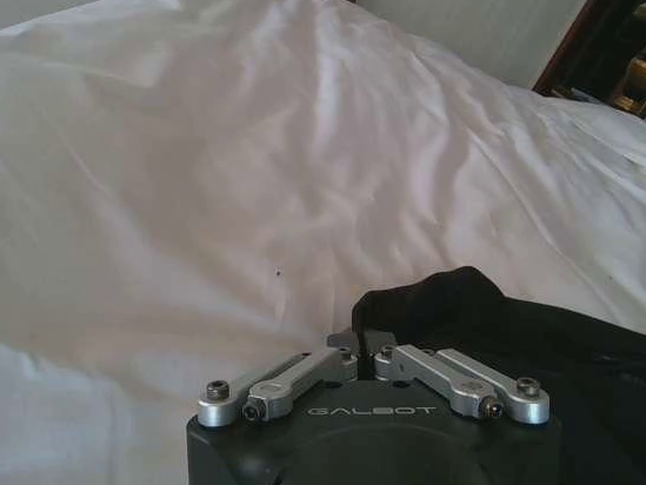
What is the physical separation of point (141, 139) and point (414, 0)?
10.508 ft

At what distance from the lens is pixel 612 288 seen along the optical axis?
14.76 inches

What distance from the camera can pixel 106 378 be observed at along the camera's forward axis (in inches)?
5.94

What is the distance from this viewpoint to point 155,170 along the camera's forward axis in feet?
0.821

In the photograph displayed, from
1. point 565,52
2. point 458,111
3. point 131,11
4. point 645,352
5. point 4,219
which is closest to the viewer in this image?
point 4,219

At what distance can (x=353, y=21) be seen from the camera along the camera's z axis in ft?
3.360

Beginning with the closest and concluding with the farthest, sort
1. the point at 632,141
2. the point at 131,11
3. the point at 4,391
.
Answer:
the point at 4,391, the point at 131,11, the point at 632,141

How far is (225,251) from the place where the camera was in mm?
231

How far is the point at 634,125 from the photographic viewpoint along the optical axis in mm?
1190

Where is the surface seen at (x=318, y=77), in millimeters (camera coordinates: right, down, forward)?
(-5, -200, 556)

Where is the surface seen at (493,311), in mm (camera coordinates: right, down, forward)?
(95, 38, 255)

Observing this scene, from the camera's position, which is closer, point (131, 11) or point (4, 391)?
point (4, 391)

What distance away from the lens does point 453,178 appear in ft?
1.498

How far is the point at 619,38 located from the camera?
2.982m

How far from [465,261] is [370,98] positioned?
0.298 meters

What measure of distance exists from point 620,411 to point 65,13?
46.9 cm

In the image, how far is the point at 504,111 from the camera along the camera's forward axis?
0.870 metres

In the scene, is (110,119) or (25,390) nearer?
(25,390)

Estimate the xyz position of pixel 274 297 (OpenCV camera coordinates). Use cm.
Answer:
(-2.3, 2.6, 22.1)

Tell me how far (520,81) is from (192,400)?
145.32 inches

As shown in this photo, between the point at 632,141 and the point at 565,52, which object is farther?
the point at 565,52

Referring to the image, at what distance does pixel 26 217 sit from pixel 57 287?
0.034 meters

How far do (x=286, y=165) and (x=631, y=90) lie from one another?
7.911ft
